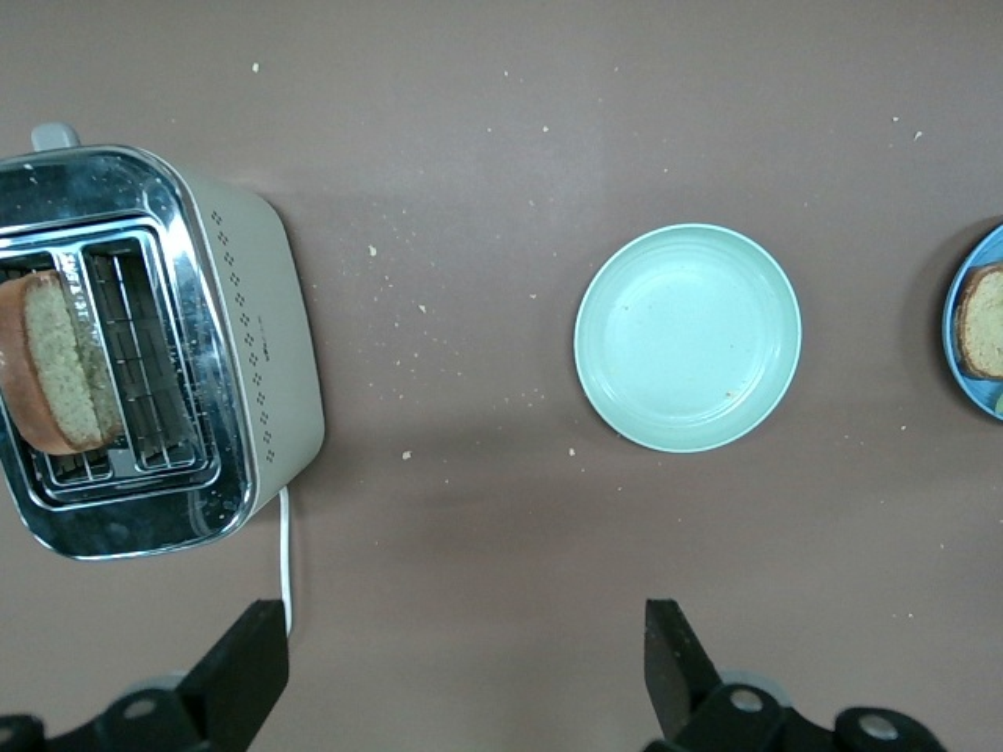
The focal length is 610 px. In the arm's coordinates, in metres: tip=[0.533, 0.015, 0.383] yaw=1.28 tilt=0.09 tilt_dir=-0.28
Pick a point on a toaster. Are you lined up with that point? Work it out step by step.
Toaster: pixel (173, 259)
Spot straight below the gripper: (494, 374)
Error right in the image ≈ -0.181 m
Error up in the image ≈ 0.103 m
Image right, in the arm's axes = (cos(yaw), sin(yaw)) = (cos(1.28), sin(1.28)) = (0.287, 0.958)
Image up, in the arm's axes = (-sin(yaw), cos(yaw)) = (-0.958, 0.287)
Move = error right * image right + error up * image up = -0.181 * (0.287, 0.958) + 0.103 * (-0.958, 0.287) = (-0.151, -0.144) m
New position = tip + move = (0.533, 0.015) + (-0.151, -0.144) = (0.382, -0.129) m
Distance to move = sqrt((-0.151)^2 + (-0.144)^2) = 0.209 m
Lined up (within 0.02 m)? 0.209 >= 0.02, so no
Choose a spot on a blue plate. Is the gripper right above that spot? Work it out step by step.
Blue plate: pixel (687, 329)
Spot straight below the gripper: (494, 374)
Error right in the image ≈ 0.173 m
Error up in the image ≈ 0.037 m
Image right, in the arm's axes = (cos(yaw), sin(yaw)) = (cos(1.28), sin(1.28)) = (0.287, 0.958)
Image up, in the arm's axes = (-sin(yaw), cos(yaw)) = (-0.958, 0.287)
Move = error right * image right + error up * image up = 0.173 * (0.287, 0.958) + 0.037 * (-0.958, 0.287) = (0.014, 0.176) m
New position = tip + move = (0.533, 0.015) + (0.014, 0.176) = (0.547, 0.191) m
Distance to move = sqrt(0.014^2 + 0.176^2) = 0.177 m
Lined up (within 0.02 m)? 0.177 >= 0.02, so no
